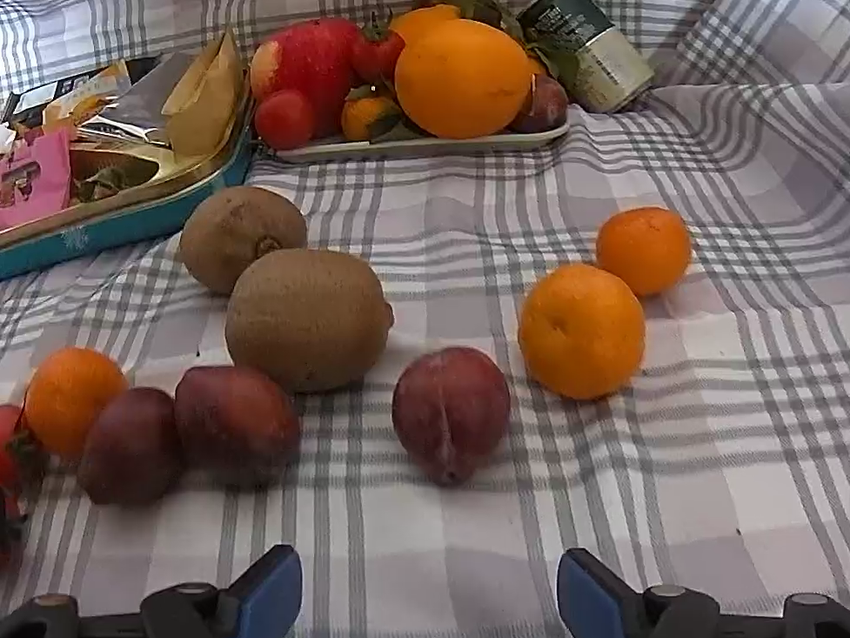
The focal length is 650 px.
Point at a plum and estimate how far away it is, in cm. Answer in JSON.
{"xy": [451, 405], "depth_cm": 19.4}
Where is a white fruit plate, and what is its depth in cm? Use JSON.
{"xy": [394, 145], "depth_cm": 34.4}
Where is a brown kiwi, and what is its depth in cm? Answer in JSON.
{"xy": [239, 224], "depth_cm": 25.5}
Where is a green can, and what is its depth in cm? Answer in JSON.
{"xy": [563, 16], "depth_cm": 37.5}
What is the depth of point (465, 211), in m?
0.307
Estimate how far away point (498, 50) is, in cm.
29.9
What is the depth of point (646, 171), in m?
0.326
